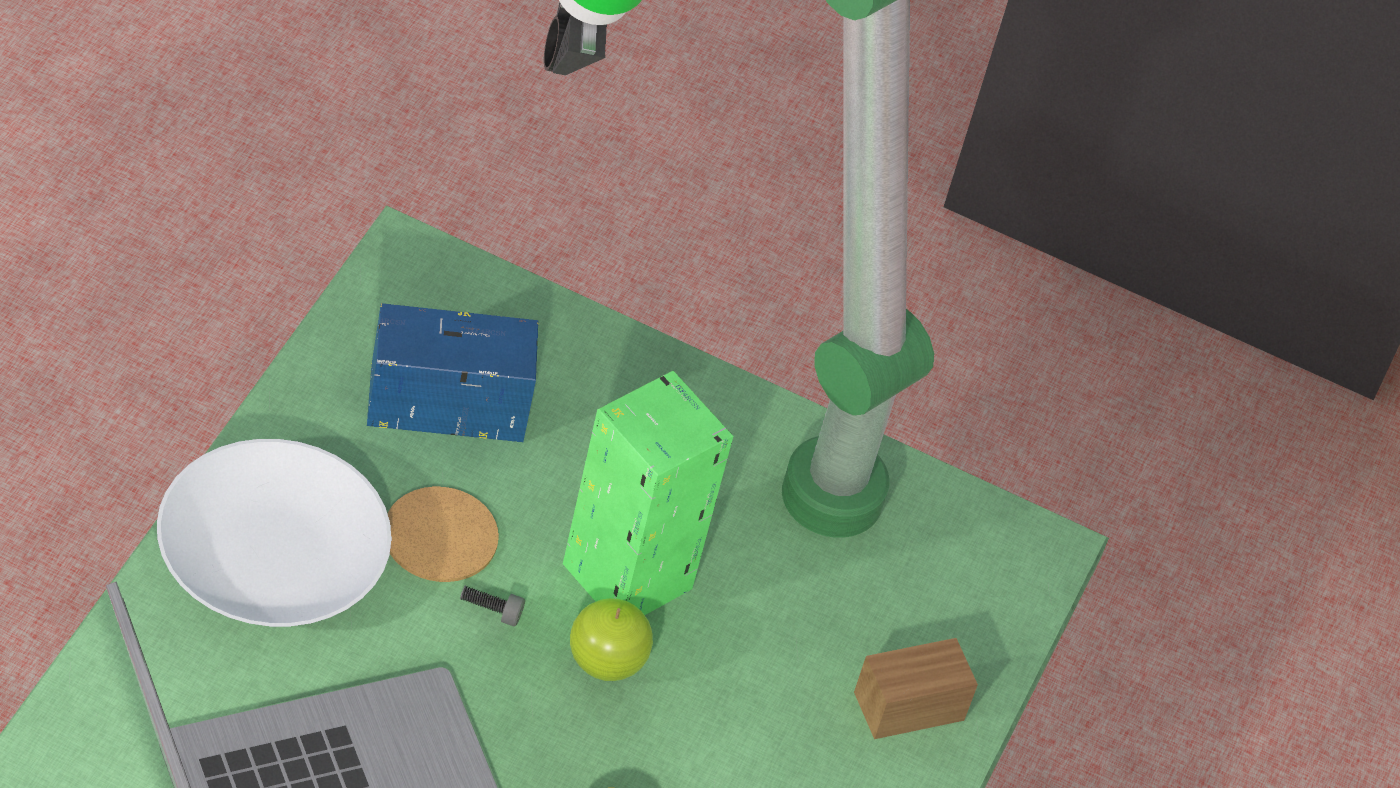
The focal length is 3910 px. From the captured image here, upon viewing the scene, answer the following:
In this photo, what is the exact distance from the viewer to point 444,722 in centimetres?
286.5

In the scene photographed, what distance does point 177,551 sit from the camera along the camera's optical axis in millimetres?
2914

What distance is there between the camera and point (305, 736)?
283.6cm

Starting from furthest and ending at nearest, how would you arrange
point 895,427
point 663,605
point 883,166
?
point 895,427
point 663,605
point 883,166

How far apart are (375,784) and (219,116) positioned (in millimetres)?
1405

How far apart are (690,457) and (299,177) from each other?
1310 mm

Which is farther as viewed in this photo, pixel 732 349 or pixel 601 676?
pixel 732 349

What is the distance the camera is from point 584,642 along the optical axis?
2.891 meters

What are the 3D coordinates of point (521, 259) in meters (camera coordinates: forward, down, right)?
(4.020, -0.138, -0.184)

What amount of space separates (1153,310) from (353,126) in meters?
0.863

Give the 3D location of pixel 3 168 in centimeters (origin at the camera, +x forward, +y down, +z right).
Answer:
(398.5, -23.0, -71.0)

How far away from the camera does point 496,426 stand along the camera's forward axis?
3.040 m

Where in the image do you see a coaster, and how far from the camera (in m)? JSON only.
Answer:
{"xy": [442, 534], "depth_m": 2.982}

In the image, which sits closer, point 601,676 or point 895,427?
point 601,676

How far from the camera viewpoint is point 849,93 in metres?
2.767

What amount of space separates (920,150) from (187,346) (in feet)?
2.768

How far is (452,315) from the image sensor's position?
3.022m

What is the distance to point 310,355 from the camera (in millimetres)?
3076
